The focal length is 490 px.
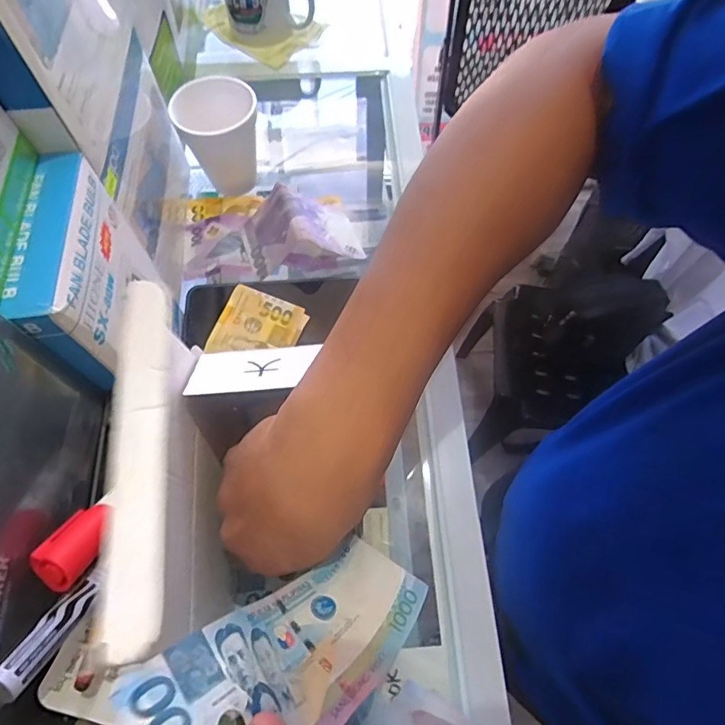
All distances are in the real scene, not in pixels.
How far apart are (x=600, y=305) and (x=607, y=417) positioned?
2.270ft

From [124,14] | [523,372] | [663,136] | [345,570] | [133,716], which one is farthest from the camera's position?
[523,372]

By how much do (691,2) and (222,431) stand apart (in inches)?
12.67

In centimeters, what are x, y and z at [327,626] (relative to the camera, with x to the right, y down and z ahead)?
(-1.8, 13.5, 25.0)

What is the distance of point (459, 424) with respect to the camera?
403 mm

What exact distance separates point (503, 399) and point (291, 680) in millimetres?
972

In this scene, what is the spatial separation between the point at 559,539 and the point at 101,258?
357 mm

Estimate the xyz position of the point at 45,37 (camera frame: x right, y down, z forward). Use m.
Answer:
(-0.166, -0.170, 0.256)

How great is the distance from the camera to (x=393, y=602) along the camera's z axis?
25.1cm

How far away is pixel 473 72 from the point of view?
142.5 cm

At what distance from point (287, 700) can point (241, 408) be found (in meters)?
0.149

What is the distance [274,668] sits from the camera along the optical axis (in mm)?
217

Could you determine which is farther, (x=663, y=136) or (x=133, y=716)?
(x=663, y=136)

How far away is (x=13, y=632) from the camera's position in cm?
22.3

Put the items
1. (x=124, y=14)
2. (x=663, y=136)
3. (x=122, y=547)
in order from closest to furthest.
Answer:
(x=122, y=547), (x=663, y=136), (x=124, y=14)

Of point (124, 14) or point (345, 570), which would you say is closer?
point (345, 570)

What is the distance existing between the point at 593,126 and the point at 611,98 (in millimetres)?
14

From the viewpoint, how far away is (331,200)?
0.493m

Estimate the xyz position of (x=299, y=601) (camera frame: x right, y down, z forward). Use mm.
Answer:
(-33, 125, 256)

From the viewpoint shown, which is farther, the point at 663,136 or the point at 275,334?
the point at 275,334

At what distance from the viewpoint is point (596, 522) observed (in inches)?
12.21

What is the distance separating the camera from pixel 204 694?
181 mm

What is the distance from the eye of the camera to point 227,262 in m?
0.467
